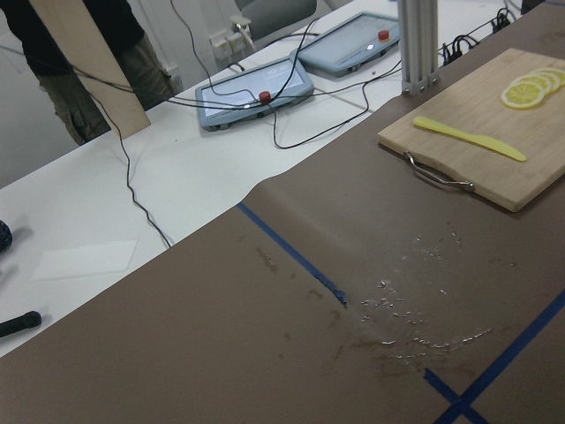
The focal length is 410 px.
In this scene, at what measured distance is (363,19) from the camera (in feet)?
3.95

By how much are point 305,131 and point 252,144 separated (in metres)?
0.13

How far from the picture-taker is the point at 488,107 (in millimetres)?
623

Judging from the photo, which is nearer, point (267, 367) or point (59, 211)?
point (267, 367)

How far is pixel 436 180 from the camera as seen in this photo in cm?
55.5

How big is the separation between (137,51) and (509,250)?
1.30 meters

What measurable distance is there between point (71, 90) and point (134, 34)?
27.3cm

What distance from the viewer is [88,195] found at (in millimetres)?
950

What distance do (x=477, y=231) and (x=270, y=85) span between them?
710 millimetres

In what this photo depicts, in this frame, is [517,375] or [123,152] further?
[123,152]

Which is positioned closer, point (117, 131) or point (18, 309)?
point (18, 309)

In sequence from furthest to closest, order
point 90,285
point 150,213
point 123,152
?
point 123,152, point 150,213, point 90,285

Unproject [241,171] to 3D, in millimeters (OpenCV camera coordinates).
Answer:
(-88, -90, 871)

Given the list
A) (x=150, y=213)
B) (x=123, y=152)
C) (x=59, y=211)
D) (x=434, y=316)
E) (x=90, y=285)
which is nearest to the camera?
(x=434, y=316)

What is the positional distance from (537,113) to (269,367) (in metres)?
0.51

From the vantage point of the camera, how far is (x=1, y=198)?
1.04 m

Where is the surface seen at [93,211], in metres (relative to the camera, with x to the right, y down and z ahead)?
(-0.416, -0.006, 0.899)

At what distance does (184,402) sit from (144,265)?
22.2cm

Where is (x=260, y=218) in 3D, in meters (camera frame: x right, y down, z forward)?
(-0.032, 0.006, 0.598)

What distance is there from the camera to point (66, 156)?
3.647 ft

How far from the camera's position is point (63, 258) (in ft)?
2.65

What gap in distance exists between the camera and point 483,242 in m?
0.48

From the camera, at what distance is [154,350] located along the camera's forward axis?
1.598 feet
